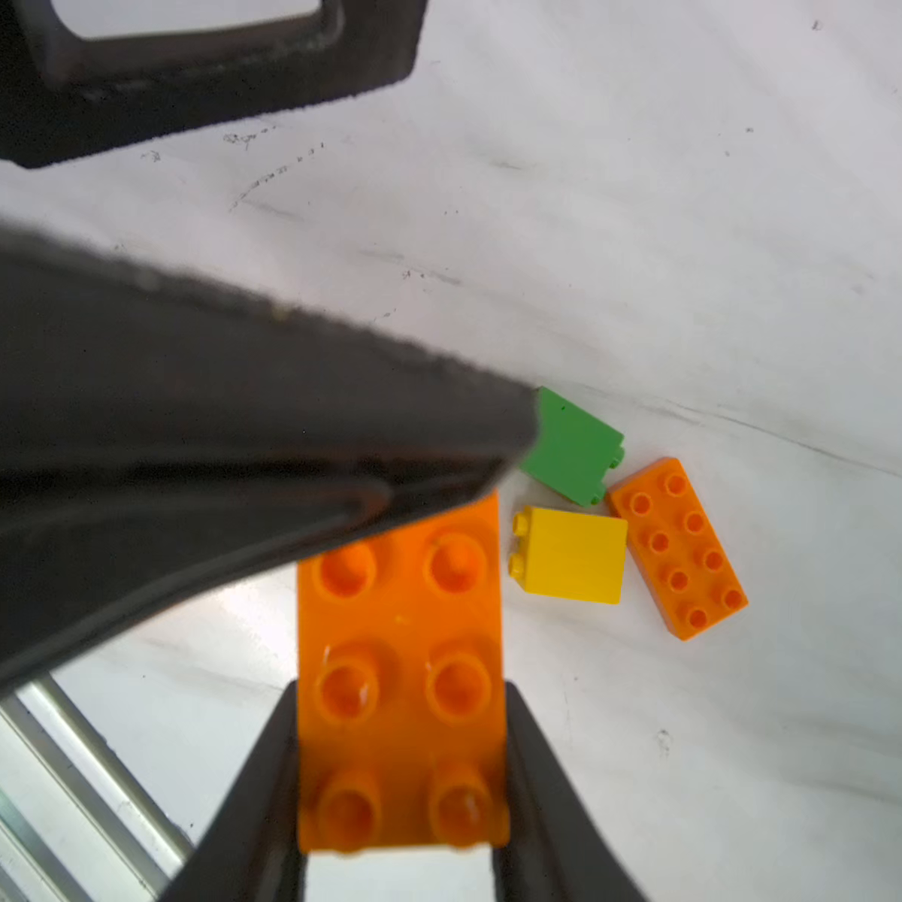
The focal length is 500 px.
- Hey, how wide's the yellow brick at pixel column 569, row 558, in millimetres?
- 42 mm.
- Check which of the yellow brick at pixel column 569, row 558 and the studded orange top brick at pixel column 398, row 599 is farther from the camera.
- The yellow brick.
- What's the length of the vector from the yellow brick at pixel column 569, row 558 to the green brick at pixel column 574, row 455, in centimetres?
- 3.8 cm.
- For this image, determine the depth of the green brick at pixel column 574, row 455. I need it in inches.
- 7.9 in.
